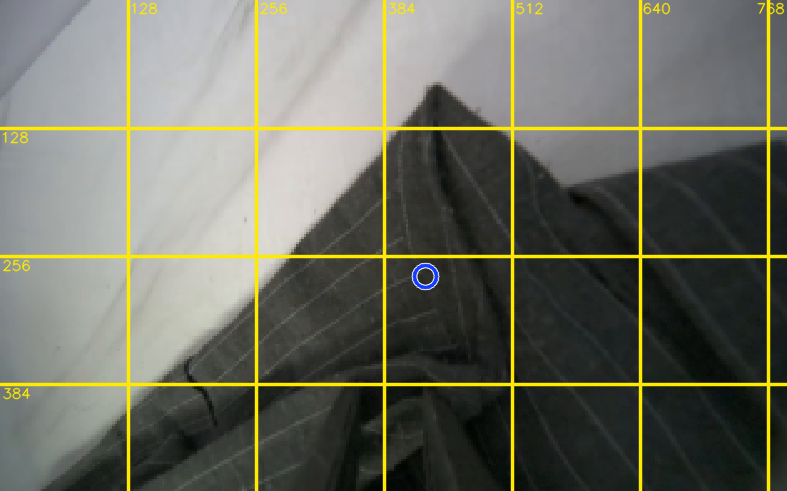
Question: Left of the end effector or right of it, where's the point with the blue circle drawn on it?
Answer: right

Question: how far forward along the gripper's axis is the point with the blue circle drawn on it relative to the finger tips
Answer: about 1.9 centimetres

